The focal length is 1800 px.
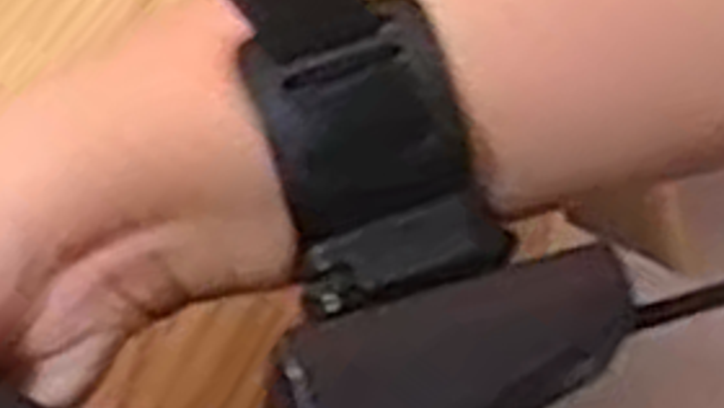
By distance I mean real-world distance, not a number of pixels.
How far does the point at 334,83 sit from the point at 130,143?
3.7 centimetres

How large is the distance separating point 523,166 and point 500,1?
3.2cm

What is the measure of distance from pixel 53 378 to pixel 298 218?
54 mm

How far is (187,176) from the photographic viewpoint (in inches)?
12.86

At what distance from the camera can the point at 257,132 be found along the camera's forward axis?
0.32 m

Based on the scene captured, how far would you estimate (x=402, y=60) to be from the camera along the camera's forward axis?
32.5 cm

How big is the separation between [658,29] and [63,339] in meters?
0.12

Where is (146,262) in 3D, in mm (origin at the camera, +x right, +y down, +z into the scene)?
(-40, 11, 340)

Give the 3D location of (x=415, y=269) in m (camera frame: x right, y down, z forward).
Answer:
(0.010, 0.012, 0.339)

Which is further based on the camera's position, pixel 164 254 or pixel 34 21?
pixel 34 21

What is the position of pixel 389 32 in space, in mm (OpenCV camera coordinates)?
(5, -31, 326)

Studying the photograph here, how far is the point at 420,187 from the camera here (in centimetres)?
33.2

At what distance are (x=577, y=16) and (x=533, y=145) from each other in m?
0.03

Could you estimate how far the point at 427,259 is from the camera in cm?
33.8

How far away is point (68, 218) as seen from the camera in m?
0.32

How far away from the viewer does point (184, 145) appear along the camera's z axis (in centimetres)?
32.5

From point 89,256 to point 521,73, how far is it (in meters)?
0.09

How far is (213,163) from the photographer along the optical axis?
326mm

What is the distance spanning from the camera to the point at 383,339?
0.34 meters
